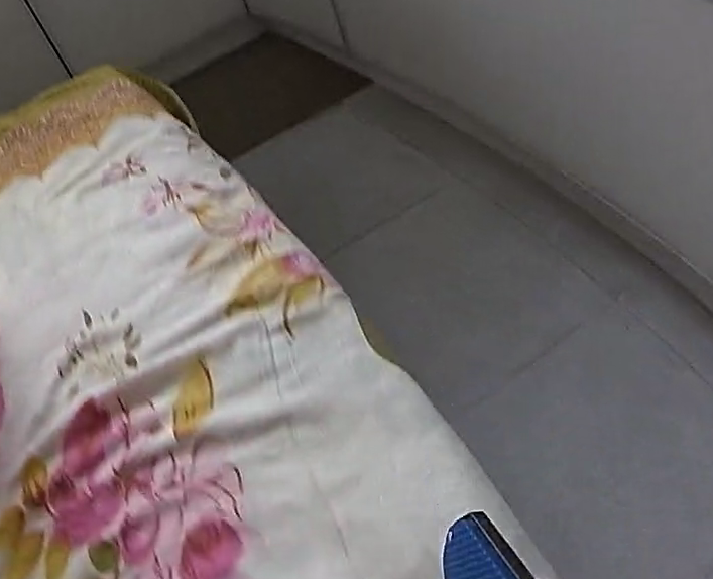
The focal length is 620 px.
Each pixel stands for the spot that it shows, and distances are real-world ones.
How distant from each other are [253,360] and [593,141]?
0.492m

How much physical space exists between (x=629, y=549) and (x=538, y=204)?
18.54 inches

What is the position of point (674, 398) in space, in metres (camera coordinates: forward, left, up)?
(0.606, -0.351, -0.105)

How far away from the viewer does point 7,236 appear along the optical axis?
47.9 centimetres

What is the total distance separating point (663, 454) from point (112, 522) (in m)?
0.530

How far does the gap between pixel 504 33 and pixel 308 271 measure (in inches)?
17.99

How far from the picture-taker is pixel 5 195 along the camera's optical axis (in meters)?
0.527

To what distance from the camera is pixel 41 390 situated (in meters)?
0.351

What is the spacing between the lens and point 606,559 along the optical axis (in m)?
0.516

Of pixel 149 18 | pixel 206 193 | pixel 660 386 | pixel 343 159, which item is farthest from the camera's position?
pixel 149 18

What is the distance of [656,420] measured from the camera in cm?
59.5

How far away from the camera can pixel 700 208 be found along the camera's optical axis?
547 mm

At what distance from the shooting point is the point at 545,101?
67.8cm

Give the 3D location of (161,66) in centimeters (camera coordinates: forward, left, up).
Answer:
(122.9, 39.3, 48.8)

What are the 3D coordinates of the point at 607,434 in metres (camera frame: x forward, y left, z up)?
(0.597, -0.267, -0.139)

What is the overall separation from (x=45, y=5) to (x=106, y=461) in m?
1.053

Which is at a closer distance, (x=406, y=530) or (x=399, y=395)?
(x=406, y=530)

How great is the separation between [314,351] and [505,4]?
0.500 m

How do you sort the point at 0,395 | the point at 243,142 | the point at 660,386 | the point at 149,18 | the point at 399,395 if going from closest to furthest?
the point at 399,395 → the point at 0,395 → the point at 660,386 → the point at 243,142 → the point at 149,18

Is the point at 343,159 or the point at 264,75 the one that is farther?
the point at 264,75

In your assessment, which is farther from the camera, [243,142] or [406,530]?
[243,142]

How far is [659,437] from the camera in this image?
582 millimetres

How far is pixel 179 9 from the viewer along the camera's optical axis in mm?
1178
